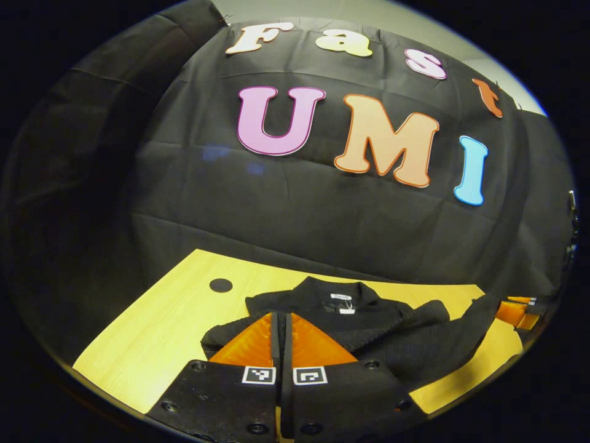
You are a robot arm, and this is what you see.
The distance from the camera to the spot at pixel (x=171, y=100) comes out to 52.2 cm.
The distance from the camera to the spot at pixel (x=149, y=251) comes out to 66.0 cm.
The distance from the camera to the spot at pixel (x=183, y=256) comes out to 66.9 cm.
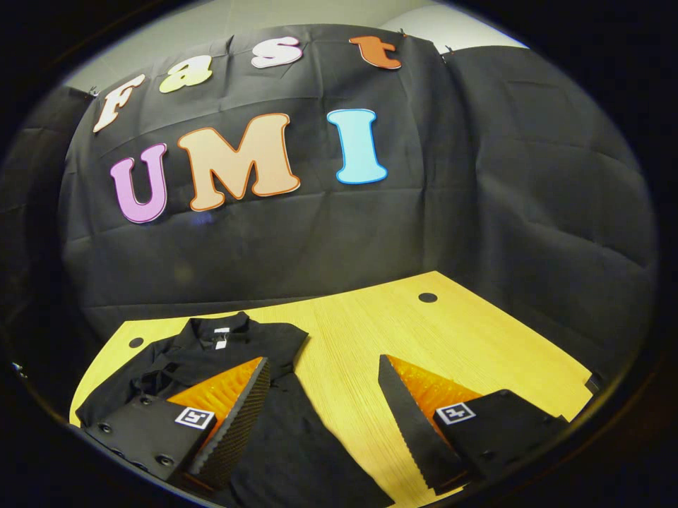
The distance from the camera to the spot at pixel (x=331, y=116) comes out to 62.6 cm.
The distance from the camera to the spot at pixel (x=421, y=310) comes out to 54.0 cm.
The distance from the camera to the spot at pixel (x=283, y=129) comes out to 61.3 cm.
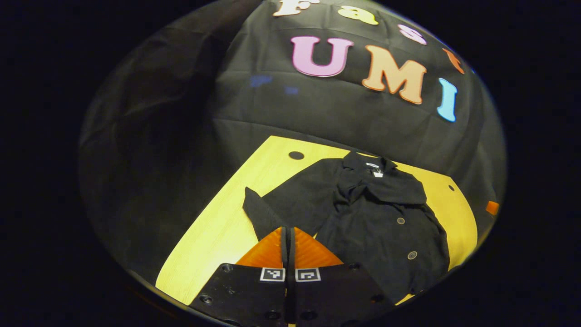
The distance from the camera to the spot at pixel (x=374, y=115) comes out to 53.6 cm.
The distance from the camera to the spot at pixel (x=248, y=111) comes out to 69.2 cm.
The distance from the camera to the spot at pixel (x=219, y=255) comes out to 15.8 cm.
